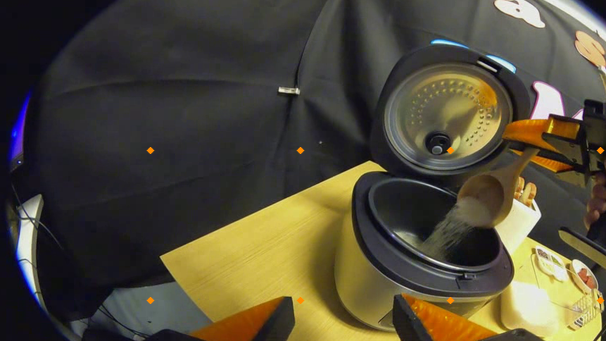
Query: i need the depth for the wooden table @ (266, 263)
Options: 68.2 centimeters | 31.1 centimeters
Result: 31.1 centimeters
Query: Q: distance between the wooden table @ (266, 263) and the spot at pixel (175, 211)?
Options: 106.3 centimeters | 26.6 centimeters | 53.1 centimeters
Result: 53.1 centimeters
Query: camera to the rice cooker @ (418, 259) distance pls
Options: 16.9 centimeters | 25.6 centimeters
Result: 16.9 centimeters
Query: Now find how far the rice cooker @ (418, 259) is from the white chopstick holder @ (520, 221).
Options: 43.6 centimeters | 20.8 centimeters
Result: 43.6 centimeters
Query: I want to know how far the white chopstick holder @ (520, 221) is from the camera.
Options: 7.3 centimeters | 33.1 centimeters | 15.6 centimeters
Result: 33.1 centimeters
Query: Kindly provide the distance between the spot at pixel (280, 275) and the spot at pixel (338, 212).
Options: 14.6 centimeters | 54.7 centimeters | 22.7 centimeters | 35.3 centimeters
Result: 22.7 centimeters
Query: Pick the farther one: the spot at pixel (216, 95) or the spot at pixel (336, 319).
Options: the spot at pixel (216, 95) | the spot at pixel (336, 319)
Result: the spot at pixel (216, 95)
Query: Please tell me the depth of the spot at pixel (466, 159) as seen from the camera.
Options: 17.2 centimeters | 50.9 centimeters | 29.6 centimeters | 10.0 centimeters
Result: 29.6 centimeters
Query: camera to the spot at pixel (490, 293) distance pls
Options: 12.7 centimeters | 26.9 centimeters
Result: 12.7 centimeters
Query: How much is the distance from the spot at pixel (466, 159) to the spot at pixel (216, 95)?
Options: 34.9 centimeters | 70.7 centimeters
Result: 70.7 centimeters
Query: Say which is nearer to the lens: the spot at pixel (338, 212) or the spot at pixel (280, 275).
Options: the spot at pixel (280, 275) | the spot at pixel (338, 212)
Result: the spot at pixel (280, 275)
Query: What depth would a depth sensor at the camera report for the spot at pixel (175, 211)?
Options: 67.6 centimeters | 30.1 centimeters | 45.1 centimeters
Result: 67.6 centimeters
